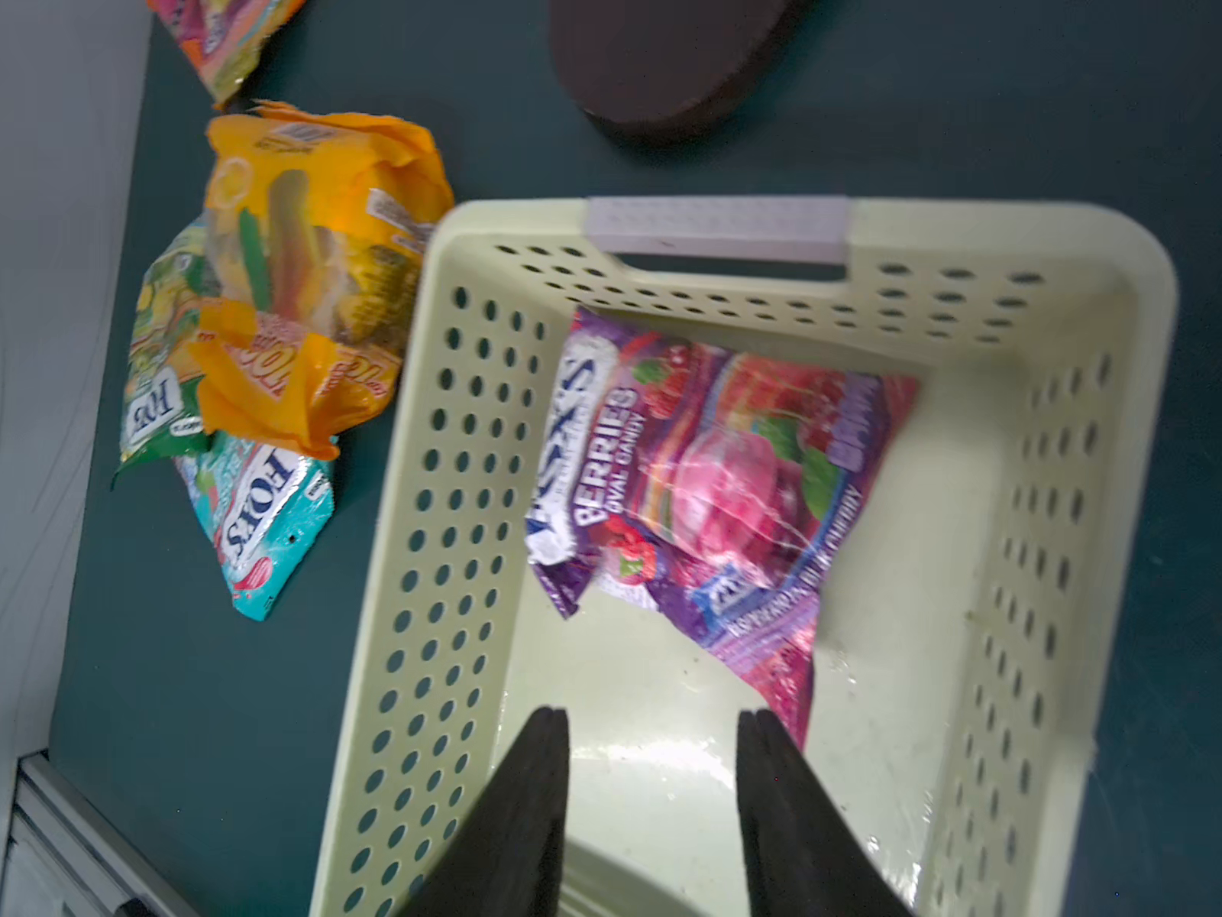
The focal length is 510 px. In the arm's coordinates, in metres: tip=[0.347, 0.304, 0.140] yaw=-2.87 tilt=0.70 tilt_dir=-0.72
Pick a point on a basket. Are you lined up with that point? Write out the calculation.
Basket: at (1009, 300)
Going straight down, the gripper lands at: (756, 634)
Gap right in the picture ≈ 0.075 m
Gap up in the picture ≈ 0.092 m
Picture right, in the arm's axes = (cos(yaw), sin(yaw)) = (cos(-2.87), sin(-2.87)) = (-0.963, -0.268)
Picture up, in the arm's axes = (-sin(yaw), cos(yaw)) = (0.268, -0.963)
Move = gap right × picture right + gap up × picture up = 0.075 × (-0.963, -0.268) + 0.092 × (0.268, -0.963) = (-0.048, -0.109) m
Goal = tip + move = (0.347, 0.304) + (-0.048, -0.109) = (0.299, 0.195) m
Length of the move = √((-0.048)² + (-0.109)²) = 0.119 m
Lined up (within 0.02 m)? 0.119 ≥ 0.02, so no
